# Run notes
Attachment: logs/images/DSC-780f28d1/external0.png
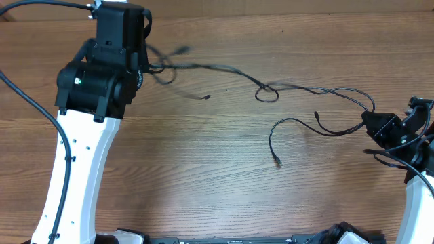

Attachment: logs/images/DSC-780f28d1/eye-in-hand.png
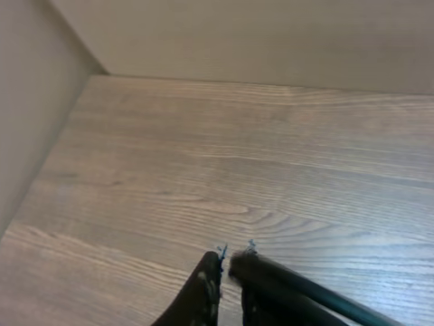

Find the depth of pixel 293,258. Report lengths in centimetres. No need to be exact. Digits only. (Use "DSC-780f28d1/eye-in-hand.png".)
43
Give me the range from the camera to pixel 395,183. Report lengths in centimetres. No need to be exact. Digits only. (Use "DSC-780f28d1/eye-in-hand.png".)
44
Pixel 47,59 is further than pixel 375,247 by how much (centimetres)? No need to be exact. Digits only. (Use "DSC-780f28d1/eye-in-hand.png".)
24
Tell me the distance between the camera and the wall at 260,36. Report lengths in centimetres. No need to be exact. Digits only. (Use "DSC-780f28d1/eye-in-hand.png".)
48
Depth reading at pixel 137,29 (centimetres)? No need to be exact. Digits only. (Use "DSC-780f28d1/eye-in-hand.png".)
56
